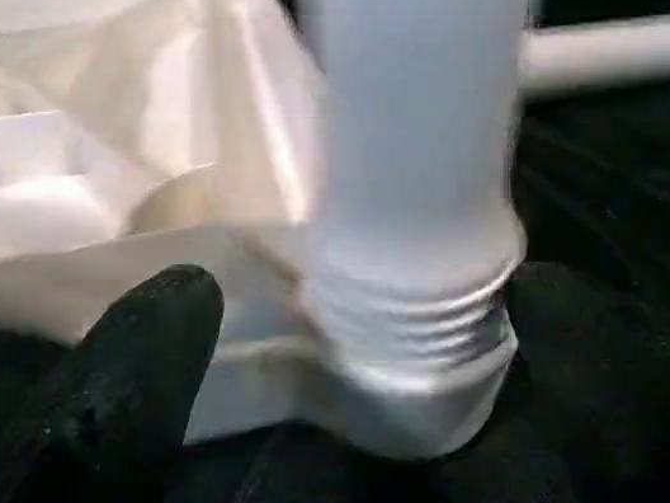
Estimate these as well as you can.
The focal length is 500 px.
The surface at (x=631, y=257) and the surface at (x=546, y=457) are 10.0cm apart.
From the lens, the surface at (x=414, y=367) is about 10.5cm away.
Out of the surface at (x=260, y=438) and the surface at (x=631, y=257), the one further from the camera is the surface at (x=631, y=257).
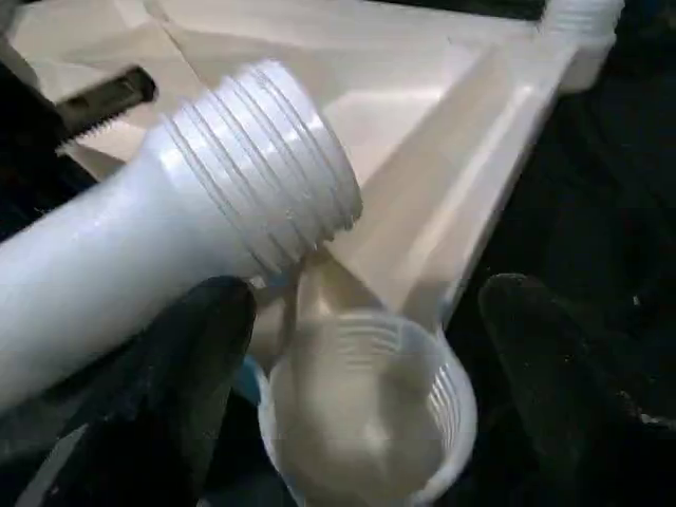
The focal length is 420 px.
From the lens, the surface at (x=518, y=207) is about 22.6cm away.
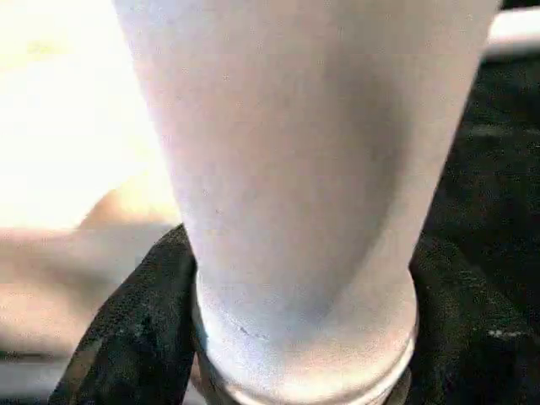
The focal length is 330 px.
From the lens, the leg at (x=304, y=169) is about 4.4cm away.
